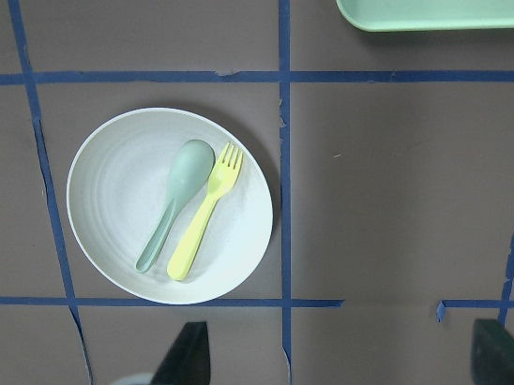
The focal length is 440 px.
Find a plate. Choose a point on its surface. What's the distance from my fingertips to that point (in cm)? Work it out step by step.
Where the fingertips would meet: at (339, 329), depth ≈ 15.9 cm
Plate: at (113, 206), depth ≈ 44.1 cm
Ahead = object depth - fingertip depth = 44.1 - 15.9 = 28.2 cm
Right of the fingertips ≈ -20.7 cm
Down from the fingertips ≈ -5.6 cm
Distance = √(ahead² + right² + down²) = √(28.2² + (-20.7)² + (-5.6)²) = 35.4 cm
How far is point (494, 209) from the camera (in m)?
0.44
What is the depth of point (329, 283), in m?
0.47
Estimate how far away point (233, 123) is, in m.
0.42
